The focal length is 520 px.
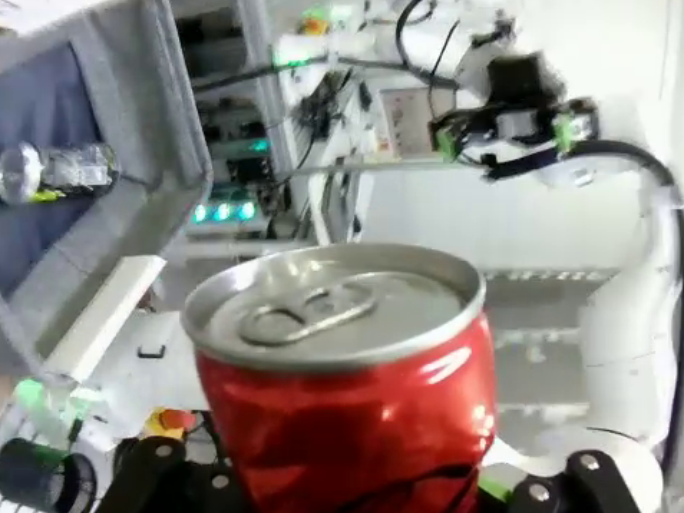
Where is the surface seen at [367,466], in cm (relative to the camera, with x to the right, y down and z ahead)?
(0.5, 3.7, 8.7)

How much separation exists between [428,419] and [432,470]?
11mm

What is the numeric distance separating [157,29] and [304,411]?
1.626 ft

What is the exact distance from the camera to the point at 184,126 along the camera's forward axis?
0.53 m

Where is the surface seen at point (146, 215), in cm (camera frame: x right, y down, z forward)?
(-20.2, -4.5, 51.1)

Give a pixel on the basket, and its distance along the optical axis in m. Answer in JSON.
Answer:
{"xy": [164, 98], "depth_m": 0.512}

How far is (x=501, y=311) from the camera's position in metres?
3.12

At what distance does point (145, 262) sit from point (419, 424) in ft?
1.25

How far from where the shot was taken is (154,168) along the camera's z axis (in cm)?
54.5

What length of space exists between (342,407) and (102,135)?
515mm

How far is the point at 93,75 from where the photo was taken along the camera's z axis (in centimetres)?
47.3

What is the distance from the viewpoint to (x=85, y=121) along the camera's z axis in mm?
482

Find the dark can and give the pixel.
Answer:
(55,168)

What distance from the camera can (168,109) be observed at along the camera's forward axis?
52.0 cm

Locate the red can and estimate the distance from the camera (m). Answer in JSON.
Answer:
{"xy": [350, 411], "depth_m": 0.085}

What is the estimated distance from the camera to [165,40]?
18.77 inches

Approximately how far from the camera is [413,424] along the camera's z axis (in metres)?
0.09
